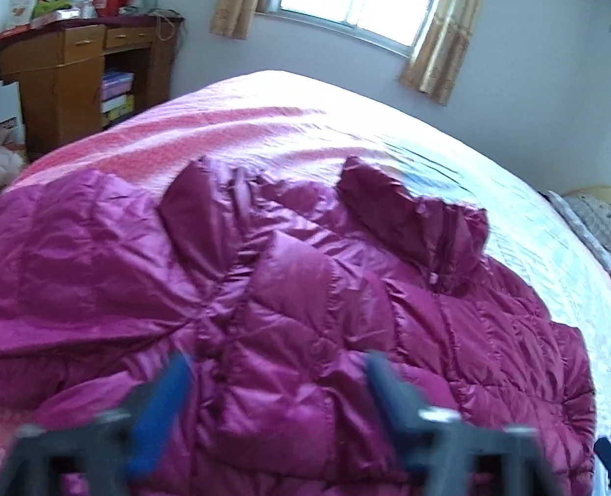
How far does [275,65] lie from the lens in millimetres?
1686

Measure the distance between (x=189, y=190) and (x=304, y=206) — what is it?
9.0 centimetres

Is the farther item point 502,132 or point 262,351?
point 502,132

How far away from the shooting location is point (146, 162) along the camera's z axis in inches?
9.11

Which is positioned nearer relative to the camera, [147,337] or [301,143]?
[147,337]

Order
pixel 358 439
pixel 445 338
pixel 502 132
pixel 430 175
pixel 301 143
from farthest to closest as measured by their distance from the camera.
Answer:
pixel 502 132 > pixel 430 175 > pixel 301 143 > pixel 445 338 > pixel 358 439

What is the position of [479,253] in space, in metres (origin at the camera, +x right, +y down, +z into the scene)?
(0.174, 0.002, 0.266)

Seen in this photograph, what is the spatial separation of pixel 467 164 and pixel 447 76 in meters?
1.177

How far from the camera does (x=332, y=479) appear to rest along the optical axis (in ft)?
0.299

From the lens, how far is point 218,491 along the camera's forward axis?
0.078 meters

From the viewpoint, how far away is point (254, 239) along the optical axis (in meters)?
0.179

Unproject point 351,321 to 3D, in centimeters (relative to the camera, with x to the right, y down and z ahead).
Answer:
(2.3, 3.5, 14.3)

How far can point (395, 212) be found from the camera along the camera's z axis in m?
0.249

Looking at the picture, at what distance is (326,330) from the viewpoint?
0.134 m

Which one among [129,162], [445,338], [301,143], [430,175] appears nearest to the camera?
[445,338]

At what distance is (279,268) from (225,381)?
62 millimetres

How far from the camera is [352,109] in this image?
766 millimetres

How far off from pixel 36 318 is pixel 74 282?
26 mm

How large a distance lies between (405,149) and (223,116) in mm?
397

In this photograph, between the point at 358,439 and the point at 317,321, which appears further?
the point at 317,321

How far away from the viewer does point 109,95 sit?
4.023 feet

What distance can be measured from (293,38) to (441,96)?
3.195 ft

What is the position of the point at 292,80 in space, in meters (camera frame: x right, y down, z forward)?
(-0.029, -0.563, 0.900)
